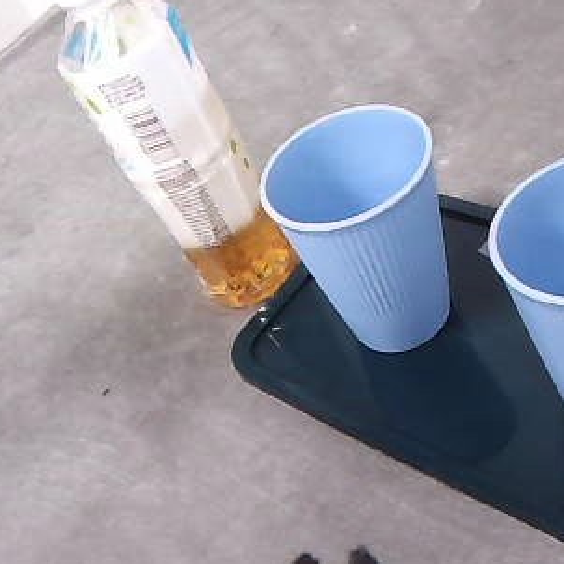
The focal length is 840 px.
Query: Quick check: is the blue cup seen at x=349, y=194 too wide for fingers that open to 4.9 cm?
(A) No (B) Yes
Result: B
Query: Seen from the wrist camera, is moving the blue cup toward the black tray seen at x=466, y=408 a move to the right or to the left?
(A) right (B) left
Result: A
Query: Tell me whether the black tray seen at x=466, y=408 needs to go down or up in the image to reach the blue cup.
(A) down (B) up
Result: B
